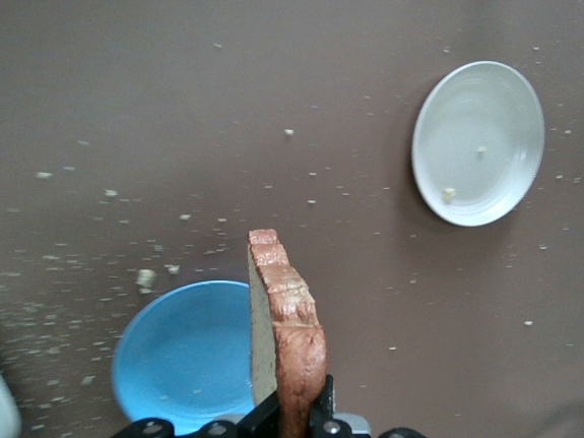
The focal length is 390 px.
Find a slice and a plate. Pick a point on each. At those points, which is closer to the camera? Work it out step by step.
Slice: at (287, 337), depth ≈ 13.2 cm
Plate: at (479, 126), depth ≈ 49.1 cm
Compare the depths: 13.2 < 49.1
Closer: slice
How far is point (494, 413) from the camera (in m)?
0.655
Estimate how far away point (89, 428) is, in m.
0.422
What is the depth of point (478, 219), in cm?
51.5
